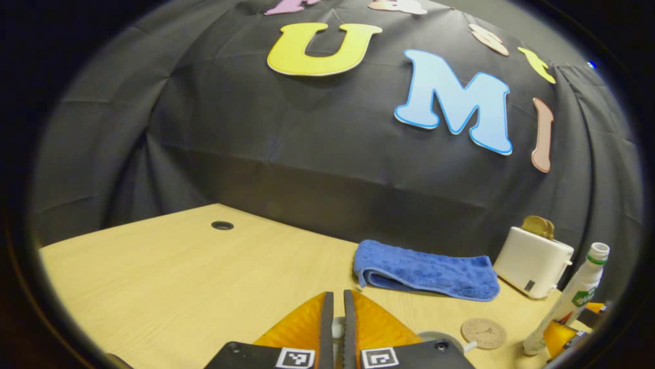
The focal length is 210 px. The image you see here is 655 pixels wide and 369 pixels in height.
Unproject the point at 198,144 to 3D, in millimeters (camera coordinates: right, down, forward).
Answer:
(-524, -197, 711)

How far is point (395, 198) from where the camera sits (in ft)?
2.051

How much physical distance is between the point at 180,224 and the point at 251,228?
0.229 meters

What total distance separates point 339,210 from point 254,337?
52.1 centimetres

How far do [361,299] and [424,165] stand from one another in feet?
1.909

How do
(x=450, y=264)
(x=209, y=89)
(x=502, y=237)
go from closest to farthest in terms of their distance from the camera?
(x=450, y=264)
(x=502, y=237)
(x=209, y=89)

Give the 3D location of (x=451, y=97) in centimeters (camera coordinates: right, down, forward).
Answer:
(41.5, -35.7, 56.5)

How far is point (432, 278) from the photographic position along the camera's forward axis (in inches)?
14.29

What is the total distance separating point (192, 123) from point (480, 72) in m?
1.171

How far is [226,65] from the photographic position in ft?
2.153

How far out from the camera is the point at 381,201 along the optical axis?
2.083ft

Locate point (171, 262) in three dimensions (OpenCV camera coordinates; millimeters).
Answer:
(-299, 154, 280)

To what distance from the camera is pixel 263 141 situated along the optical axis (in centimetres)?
68.8

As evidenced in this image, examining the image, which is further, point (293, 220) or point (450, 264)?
point (293, 220)

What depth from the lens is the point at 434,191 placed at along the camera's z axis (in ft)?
1.963

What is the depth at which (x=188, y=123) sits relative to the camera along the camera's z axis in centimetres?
69.5

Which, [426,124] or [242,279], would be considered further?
[426,124]

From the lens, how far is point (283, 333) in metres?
0.074

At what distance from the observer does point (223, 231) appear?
0.524m

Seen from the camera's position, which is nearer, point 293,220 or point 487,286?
point 487,286

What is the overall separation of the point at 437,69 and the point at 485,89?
7.89 inches

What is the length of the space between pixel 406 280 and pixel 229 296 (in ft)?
1.102

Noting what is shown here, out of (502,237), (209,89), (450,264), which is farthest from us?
(209,89)
